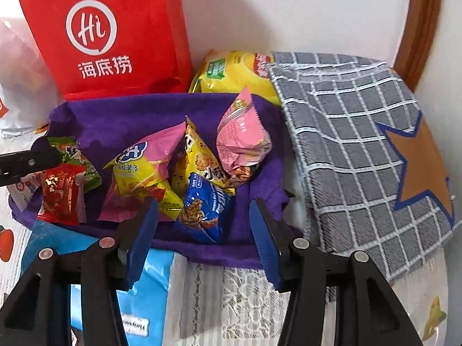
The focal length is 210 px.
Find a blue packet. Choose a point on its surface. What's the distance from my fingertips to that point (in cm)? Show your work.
Where the fingertips would meet: at (205, 206), depth ~ 12.9 cm
Blue packet: at (205, 206), depth ~ 18.9 cm
Forward = object depth - fingertip depth = 18.9 - 12.9 = 6.0 cm
Right of the fingertips ~ 0.0 cm
Down from the fingertips ~ 1.7 cm
Distance = sqrt(forward**2 + right**2 + down**2) = sqrt(6.0**2 + 0.0**2 + 1.7**2) = 6.2 cm
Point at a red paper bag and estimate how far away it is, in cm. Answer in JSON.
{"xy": [109, 26], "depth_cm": 22.1}
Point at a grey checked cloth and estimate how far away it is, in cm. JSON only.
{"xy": [356, 137], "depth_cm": 22.7}
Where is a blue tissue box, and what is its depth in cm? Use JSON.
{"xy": [144, 292], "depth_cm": 11.9}
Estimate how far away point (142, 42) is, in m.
0.24
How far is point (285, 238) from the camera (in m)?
0.08
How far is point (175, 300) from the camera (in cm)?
13.0
